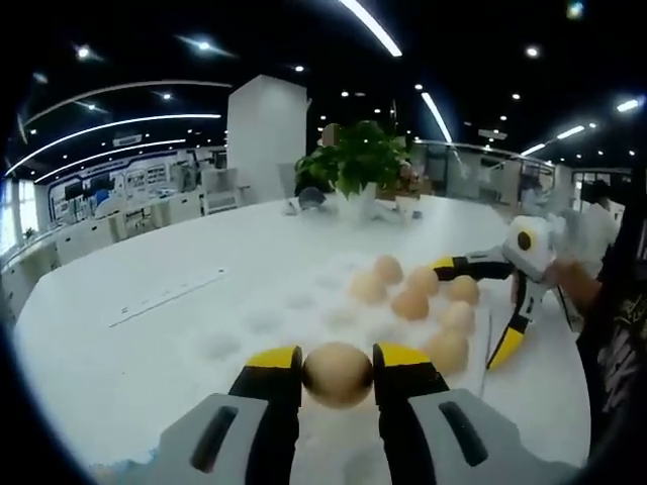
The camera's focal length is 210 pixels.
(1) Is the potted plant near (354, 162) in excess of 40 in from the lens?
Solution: no
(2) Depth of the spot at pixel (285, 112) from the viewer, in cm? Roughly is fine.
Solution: 294 cm
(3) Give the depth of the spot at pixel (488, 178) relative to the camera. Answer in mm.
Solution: 4267 mm
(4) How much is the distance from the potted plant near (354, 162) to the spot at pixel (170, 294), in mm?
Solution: 564 mm
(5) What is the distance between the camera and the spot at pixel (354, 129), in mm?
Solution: 607 mm
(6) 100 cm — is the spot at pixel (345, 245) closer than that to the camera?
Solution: yes
